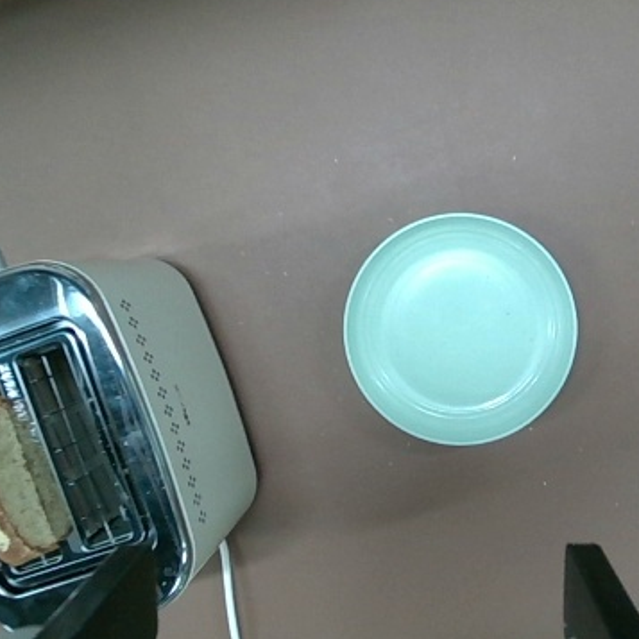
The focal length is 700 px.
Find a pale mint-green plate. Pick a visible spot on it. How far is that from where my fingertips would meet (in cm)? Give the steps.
Where the fingertips would meet: pixel (363, 558), depth ≈ 16.4 cm
Pale mint-green plate: pixel (462, 306), depth ≈ 60.4 cm
Forward = object depth − fingertip depth = 60.4 − 16.4 = 44.0 cm
Right of the fingertips ≈ 5.9 cm
Down from the fingertips ≈ -5.3 cm
Straight-line distance = √(forward² + right² + down²) = √(44.0² + 5.9² + (-5.3)²) = 44.7 cm
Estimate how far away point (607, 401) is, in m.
0.61
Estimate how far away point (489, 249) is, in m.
0.59
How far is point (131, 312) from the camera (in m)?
0.48
